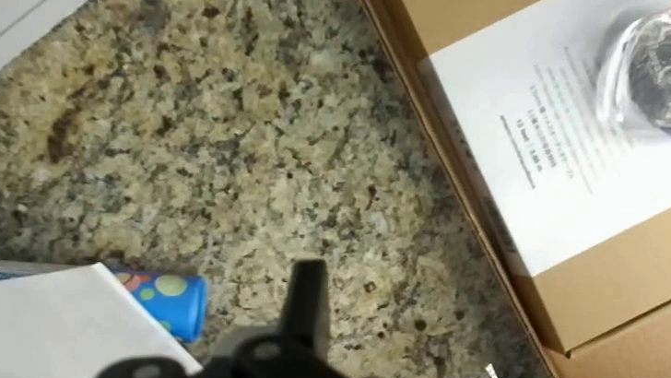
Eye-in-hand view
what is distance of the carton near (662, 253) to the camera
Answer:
Roughly 35 cm.
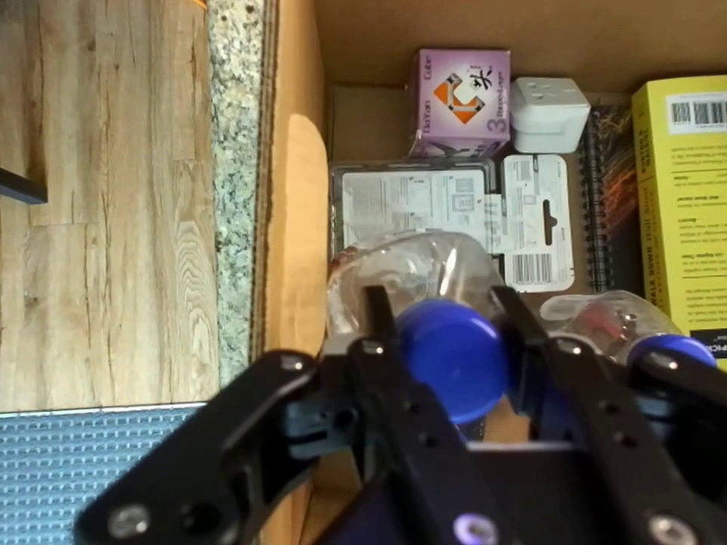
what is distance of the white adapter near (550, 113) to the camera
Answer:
Roughly 38 cm.
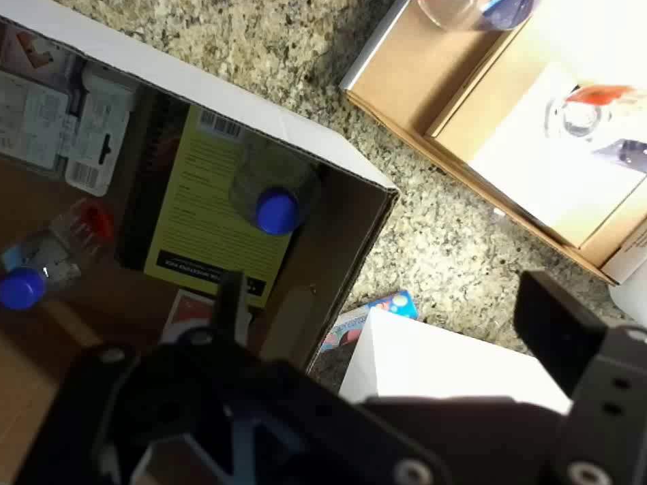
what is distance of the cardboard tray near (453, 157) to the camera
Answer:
Roughly 55 cm.
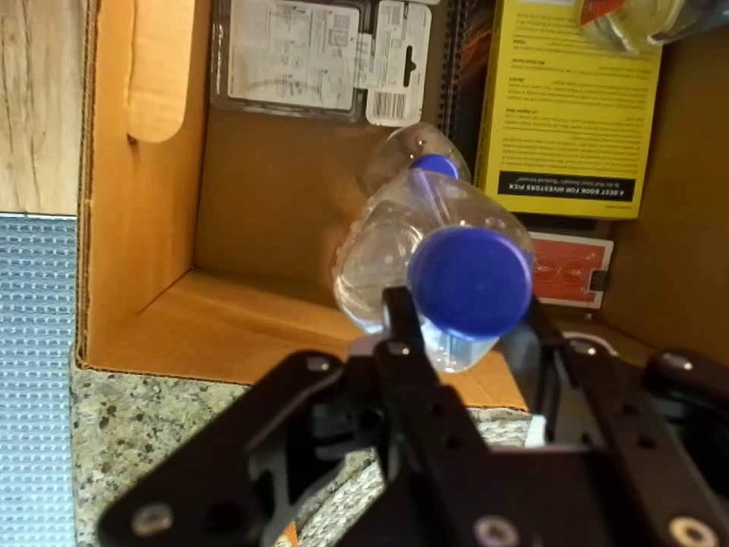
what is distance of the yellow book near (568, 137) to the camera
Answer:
Roughly 47 cm.
